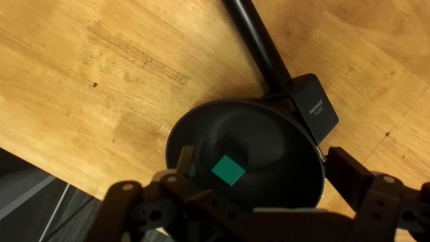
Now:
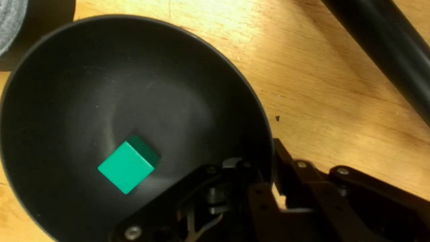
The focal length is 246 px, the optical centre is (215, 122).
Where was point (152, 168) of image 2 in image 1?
moved
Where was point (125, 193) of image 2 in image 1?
moved
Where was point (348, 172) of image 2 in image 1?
on the gripper
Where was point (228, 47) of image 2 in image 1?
out of view
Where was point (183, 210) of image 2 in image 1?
on the gripper
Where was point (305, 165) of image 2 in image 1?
on the gripper
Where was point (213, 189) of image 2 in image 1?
on the gripper
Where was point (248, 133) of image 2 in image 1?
moved
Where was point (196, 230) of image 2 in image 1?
on the gripper
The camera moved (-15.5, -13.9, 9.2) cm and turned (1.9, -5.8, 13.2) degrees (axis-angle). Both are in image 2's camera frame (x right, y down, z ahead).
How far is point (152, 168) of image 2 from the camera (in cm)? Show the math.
Match in image 1: it moved, so can't triangulate
Depth by eye ≈ 18.5 cm
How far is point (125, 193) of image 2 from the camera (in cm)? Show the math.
Match in image 1: it moved, so can't triangulate
Depth by eye ≈ 19.0 cm
